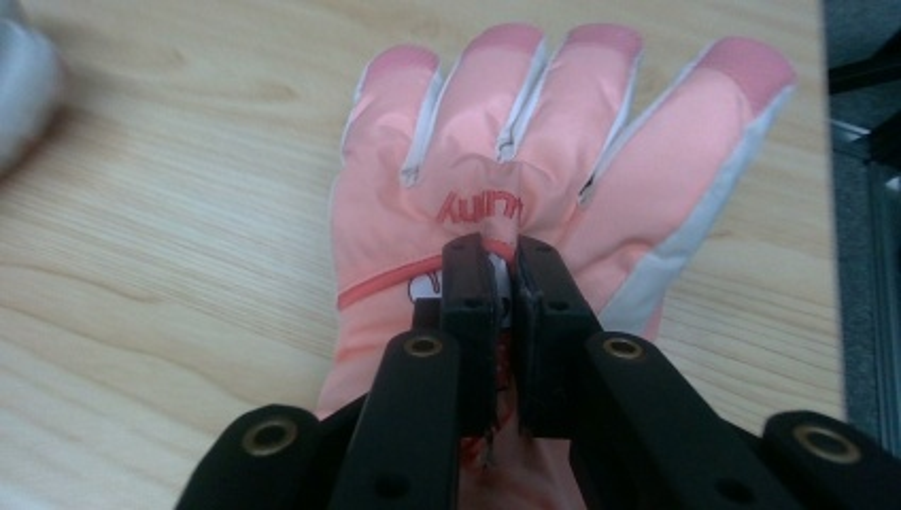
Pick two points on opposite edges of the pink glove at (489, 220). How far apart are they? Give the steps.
True size ≈ 10.6 cm
Endpoints: (332, 211), (703, 234)
Size in the image = √((703 - 332)² + (234 - 211)²) = 372 px
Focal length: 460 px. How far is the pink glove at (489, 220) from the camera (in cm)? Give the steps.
Distance = focal length · true size / size in the image = 460 · 10.6 / 372 = 13.1 cm
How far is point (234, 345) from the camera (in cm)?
14.4
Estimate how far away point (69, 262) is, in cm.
15.0
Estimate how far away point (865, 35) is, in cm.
115.2
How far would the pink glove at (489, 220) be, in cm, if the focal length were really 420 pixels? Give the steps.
Distance = focal length · true size / size in the image = 420 · 10.6 / 372 = 12.0 cm
